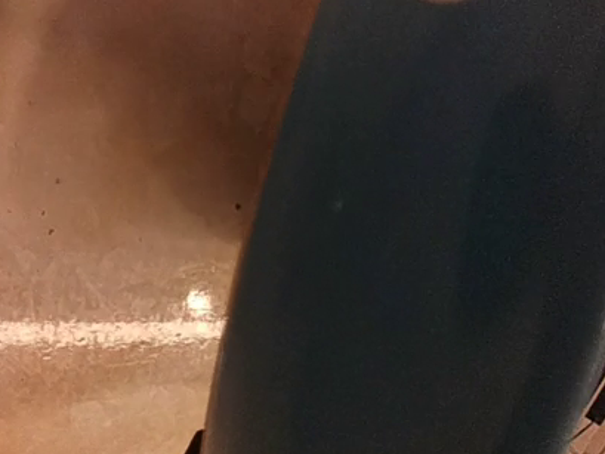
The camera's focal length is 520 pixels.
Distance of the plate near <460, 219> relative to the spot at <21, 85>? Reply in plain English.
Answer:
From the spot at <21, 85> to the plate near <460, 219> it is 11.6 cm.
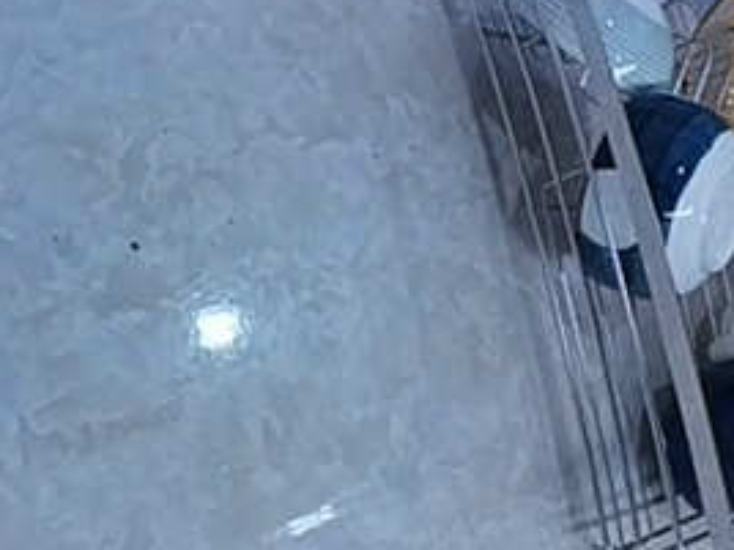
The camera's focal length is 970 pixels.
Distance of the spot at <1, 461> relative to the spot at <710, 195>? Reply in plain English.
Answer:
From the spot at <710, 195> to the spot at <1, 461> it is 35.7 cm.
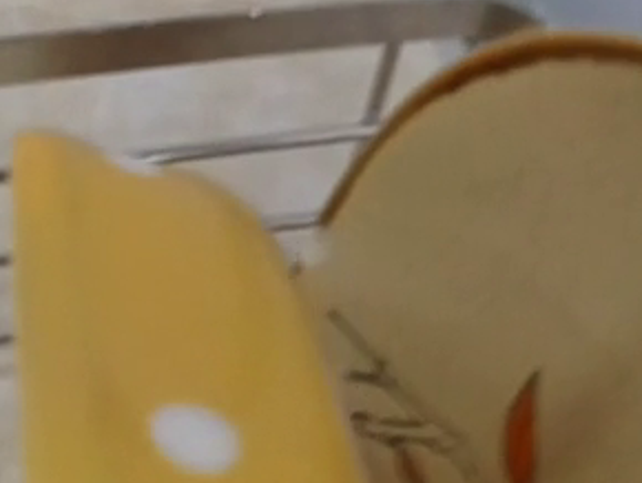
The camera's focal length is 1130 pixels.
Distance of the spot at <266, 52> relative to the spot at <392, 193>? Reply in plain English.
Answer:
From the spot at <392, 193> to the spot at <266, 52> it is 4.6 cm.
